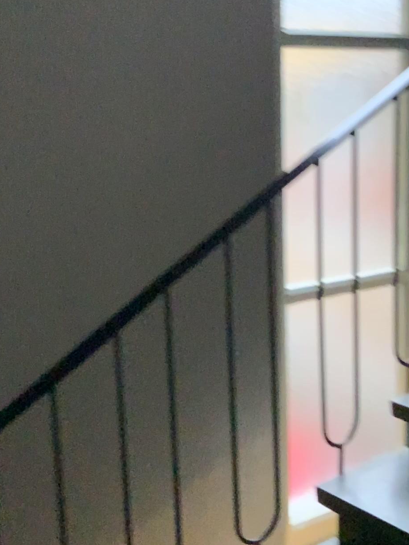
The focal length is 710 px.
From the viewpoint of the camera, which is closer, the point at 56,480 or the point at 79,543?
the point at 56,480

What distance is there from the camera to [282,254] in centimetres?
237

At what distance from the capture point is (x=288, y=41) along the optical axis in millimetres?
2367

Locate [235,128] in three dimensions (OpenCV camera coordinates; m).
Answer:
(0.09, -0.41, 2.00)

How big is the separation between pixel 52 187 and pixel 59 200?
0.04m

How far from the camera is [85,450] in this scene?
1900mm

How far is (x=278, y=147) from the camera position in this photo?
2.26 meters

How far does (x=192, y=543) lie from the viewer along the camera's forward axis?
6.99 ft

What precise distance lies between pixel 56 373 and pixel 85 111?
644 mm

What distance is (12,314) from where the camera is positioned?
5.61 ft

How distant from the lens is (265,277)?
2134mm

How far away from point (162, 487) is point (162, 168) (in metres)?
0.87

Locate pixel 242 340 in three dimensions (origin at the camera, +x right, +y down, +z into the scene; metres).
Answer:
(0.11, 0.20, 2.12)

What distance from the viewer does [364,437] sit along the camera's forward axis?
8.94ft

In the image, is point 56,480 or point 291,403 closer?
point 56,480

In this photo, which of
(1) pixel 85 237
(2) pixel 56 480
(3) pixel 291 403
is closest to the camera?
(2) pixel 56 480

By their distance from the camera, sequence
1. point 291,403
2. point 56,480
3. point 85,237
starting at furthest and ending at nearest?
1. point 291,403
2. point 85,237
3. point 56,480

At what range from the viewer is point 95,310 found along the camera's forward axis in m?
1.84

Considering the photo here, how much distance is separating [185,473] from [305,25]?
151 cm

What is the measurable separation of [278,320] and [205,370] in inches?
12.5

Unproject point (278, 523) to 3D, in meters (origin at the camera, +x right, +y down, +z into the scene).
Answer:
(0.22, 0.76, 2.21)

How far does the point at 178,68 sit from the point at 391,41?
109 cm
